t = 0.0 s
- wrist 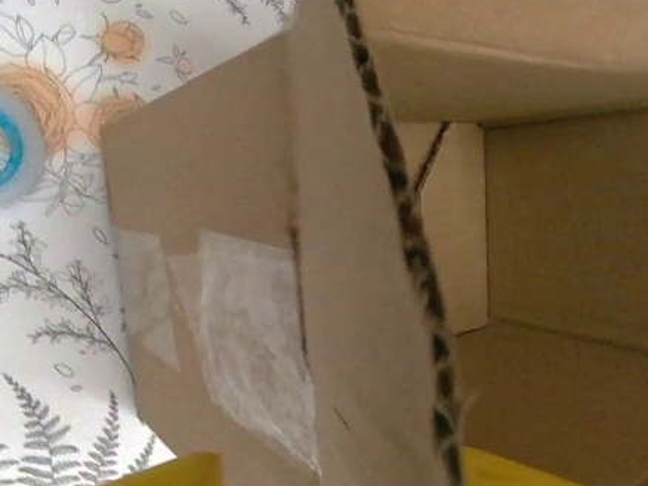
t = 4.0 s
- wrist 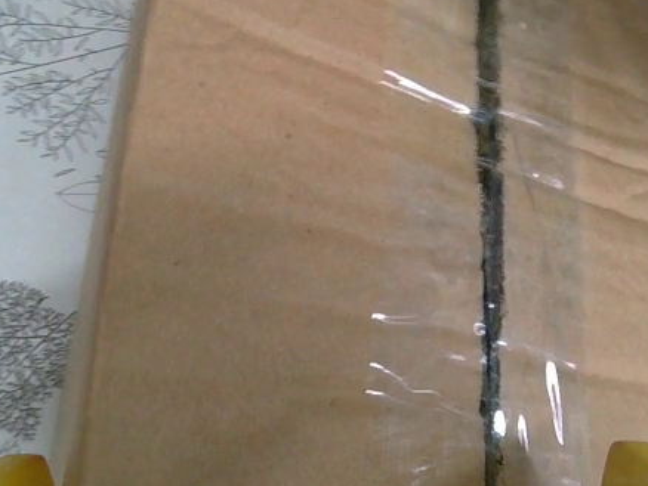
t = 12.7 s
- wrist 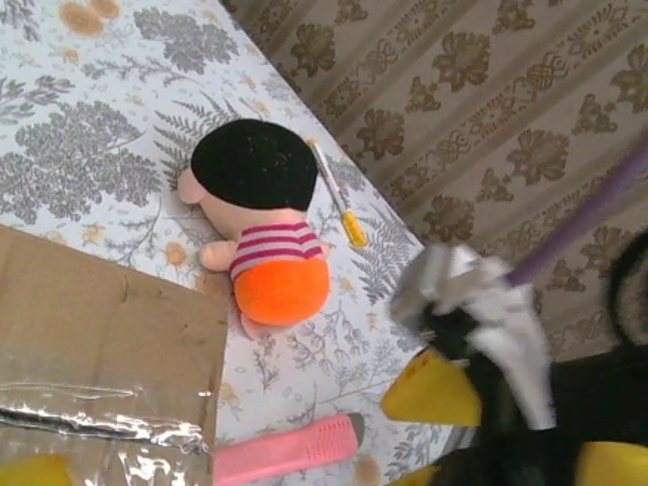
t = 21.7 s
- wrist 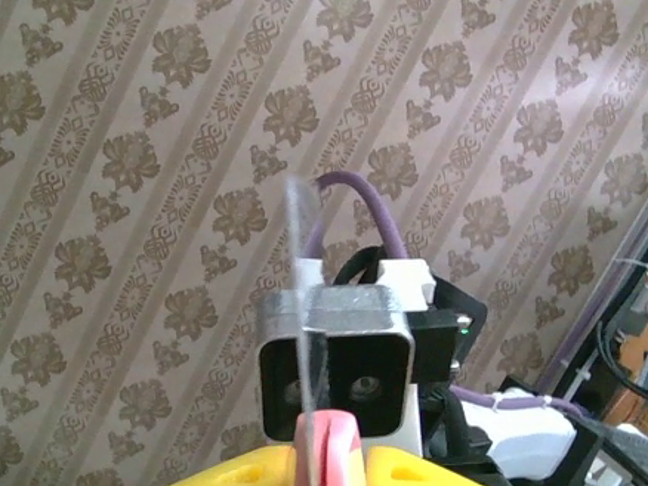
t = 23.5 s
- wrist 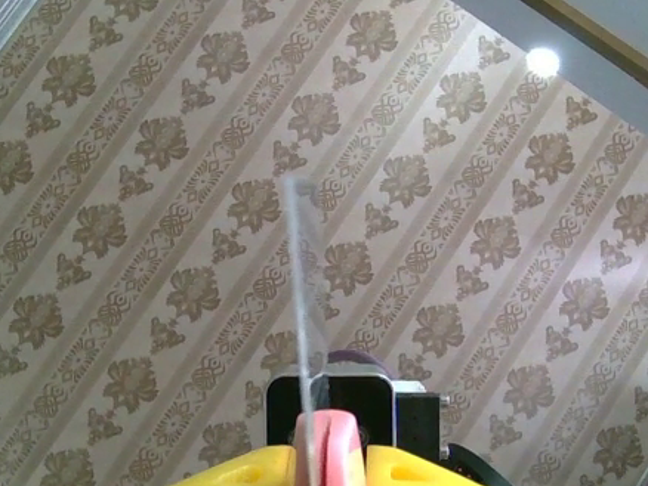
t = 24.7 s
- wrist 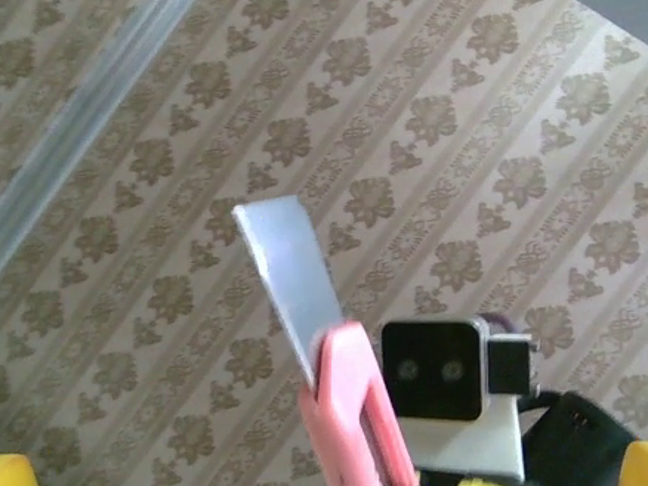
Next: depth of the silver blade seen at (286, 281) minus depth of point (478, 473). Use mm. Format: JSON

{"value_mm": -118}

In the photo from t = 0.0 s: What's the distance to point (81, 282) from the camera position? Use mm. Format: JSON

{"value_mm": 247}

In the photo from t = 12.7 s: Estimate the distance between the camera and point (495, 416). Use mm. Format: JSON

{"value_mm": 243}

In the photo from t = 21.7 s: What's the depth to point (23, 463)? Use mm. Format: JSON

{"value_mm": 710}

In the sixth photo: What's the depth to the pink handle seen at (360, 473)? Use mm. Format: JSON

{"value_mm": 114}

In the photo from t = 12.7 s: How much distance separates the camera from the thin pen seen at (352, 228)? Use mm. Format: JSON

{"value_mm": 630}

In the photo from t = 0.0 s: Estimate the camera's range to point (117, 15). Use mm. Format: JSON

{"value_mm": 265}

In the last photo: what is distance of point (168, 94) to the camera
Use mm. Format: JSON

{"value_mm": 824}

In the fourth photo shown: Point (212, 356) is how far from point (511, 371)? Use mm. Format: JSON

{"value_mm": 406}

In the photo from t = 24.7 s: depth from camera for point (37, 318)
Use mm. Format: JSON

{"value_mm": 818}

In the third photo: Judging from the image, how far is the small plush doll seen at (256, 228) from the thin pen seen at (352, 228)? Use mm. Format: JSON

{"value_mm": 189}

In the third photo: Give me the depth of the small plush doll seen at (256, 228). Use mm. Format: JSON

{"value_mm": 461}

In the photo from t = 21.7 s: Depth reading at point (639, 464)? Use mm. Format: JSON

{"value_mm": 697}

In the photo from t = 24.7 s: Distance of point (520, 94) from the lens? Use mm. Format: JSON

{"value_mm": 766}

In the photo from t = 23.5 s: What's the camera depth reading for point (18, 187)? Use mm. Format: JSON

{"value_mm": 712}

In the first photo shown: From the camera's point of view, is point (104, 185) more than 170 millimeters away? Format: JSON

{"value": true}

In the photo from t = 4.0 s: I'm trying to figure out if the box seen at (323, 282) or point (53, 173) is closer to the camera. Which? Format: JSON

{"value": "box seen at (323, 282)"}

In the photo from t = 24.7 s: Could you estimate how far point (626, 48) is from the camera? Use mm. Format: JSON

{"value_mm": 754}

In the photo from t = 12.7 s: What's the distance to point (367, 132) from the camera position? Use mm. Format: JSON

{"value_mm": 763}

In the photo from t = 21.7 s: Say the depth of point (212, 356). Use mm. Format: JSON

{"value_mm": 723}

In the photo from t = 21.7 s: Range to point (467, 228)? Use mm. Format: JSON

{"value_mm": 747}

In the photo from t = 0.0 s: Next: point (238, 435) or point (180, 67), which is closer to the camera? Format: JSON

{"value": "point (238, 435)"}

